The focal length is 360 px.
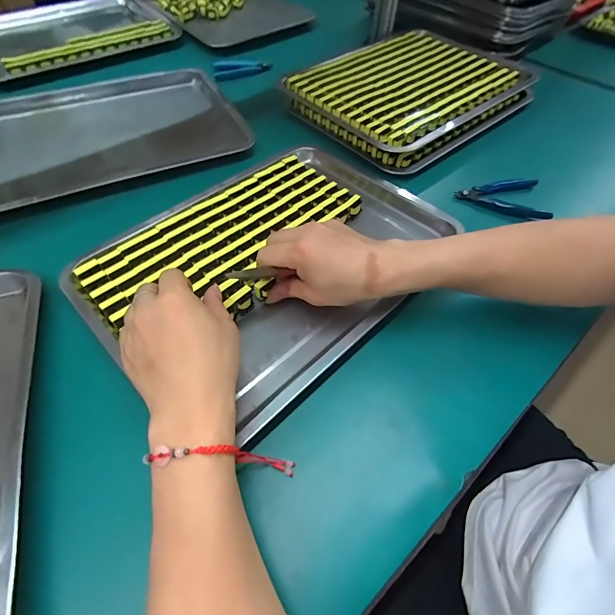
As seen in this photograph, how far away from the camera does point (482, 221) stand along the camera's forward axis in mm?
493

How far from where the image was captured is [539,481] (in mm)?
428

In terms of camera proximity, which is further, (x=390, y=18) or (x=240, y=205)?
(x=390, y=18)

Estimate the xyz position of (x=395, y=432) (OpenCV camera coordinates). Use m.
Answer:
(0.079, 0.112, 0.326)

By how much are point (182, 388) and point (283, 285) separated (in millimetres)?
161

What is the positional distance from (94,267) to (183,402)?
9.51 inches

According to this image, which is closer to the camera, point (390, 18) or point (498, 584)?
point (498, 584)

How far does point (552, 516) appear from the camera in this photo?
0.369 metres

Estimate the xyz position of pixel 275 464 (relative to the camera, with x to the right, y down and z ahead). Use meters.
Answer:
(-0.026, 0.126, 0.291)

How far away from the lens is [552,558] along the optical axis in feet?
1.098

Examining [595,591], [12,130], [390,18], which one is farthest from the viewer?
[390,18]

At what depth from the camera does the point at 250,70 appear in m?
0.713

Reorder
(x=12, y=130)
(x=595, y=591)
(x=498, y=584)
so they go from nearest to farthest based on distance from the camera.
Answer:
1. (x=595, y=591)
2. (x=498, y=584)
3. (x=12, y=130)

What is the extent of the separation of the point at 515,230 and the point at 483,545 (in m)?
0.341

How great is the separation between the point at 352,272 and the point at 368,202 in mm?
210

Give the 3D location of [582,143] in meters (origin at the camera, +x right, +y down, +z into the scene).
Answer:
(0.512, -0.305, 0.674)

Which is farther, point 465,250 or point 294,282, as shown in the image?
point 294,282

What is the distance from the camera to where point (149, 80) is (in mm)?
653

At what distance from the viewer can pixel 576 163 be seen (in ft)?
2.295

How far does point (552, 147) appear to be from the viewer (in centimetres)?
69.0

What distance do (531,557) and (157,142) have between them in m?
0.710

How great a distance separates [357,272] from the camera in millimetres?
323

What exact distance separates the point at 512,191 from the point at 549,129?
293 mm
